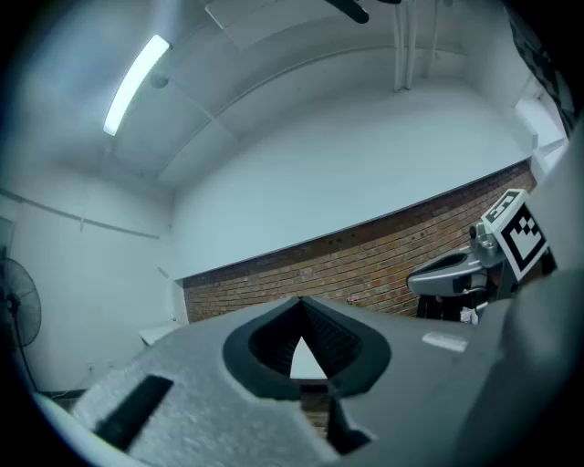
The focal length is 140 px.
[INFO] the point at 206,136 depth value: 146.5 cm
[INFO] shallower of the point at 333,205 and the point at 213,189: The point at 333,205
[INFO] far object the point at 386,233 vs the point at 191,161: The point at 191,161
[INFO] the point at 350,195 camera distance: 98.5 cm
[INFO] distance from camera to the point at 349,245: 105.2 cm
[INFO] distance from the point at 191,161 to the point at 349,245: 251.2 cm
